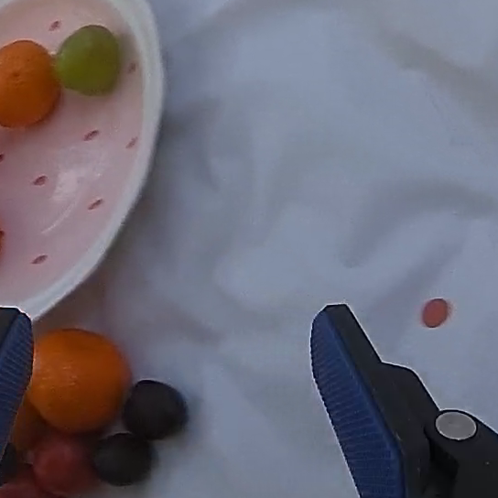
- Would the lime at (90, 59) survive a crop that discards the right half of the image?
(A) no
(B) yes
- B
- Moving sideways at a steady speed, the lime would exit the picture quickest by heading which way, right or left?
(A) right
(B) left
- B
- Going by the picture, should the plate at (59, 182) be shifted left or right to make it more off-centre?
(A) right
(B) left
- B
